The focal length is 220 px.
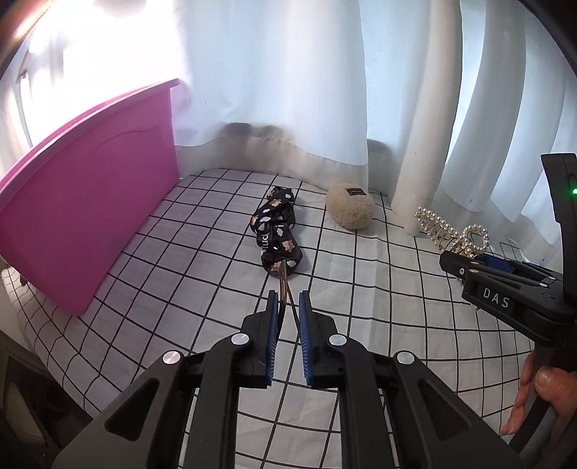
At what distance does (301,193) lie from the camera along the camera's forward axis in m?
0.34

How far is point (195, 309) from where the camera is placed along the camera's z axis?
205 millimetres

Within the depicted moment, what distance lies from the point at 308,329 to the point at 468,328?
249 millimetres

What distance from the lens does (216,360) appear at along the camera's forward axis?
0.208ft

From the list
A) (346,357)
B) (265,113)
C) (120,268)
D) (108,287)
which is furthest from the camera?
(265,113)

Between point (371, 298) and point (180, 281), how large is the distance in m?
0.21

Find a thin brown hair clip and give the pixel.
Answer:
(284,285)

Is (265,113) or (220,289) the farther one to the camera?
(265,113)

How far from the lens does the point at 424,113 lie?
0.605 feet

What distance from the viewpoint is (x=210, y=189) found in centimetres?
33.7

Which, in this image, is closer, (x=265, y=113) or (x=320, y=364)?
(x=320, y=364)

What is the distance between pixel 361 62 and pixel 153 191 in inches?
13.04

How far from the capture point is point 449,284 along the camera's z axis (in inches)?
9.14

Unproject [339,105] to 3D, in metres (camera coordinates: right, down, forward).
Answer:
(0.062, -0.165, 0.227)

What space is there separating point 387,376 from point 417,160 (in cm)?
25.0

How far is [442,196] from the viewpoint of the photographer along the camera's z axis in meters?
0.26

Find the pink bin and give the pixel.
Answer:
[87, 217]

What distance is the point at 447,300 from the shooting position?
216 mm

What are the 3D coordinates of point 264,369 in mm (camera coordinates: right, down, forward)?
(-8, 42, 64)
